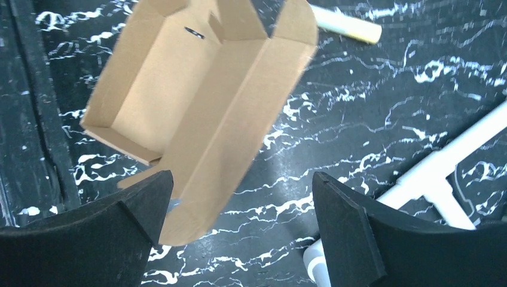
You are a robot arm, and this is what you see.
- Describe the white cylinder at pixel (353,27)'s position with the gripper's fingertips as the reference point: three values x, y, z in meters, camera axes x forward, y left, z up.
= (0.196, -0.141, 0.177)
